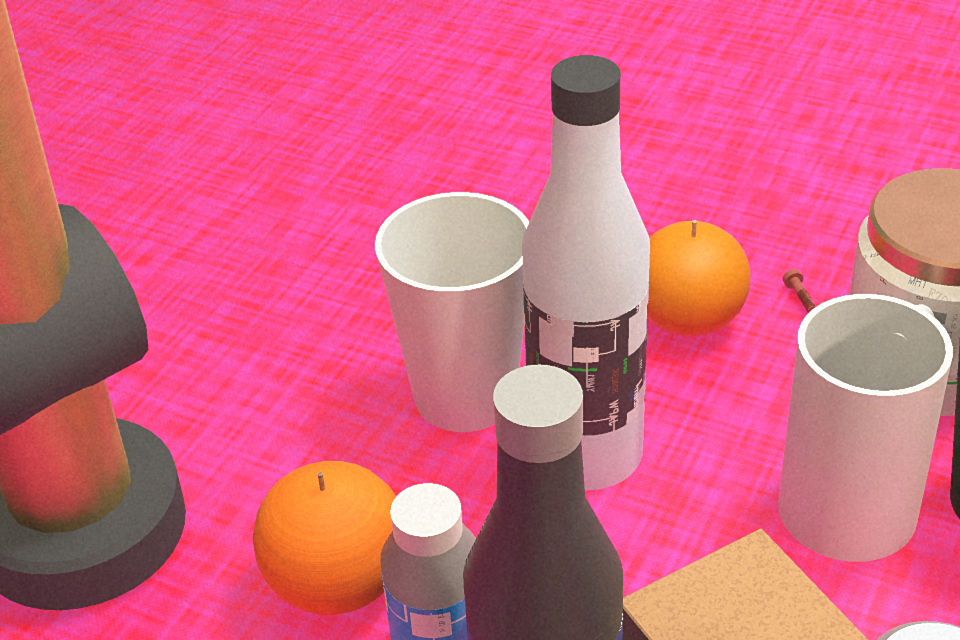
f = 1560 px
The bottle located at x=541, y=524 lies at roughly 21.3 inches from the camera.
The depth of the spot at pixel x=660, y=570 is 29.8 inches.
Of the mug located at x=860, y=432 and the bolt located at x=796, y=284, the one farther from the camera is the bolt.
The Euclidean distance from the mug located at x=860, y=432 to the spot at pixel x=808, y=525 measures 2.9 inches.
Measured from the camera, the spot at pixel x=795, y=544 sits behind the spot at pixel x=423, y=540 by 4.4 inches.
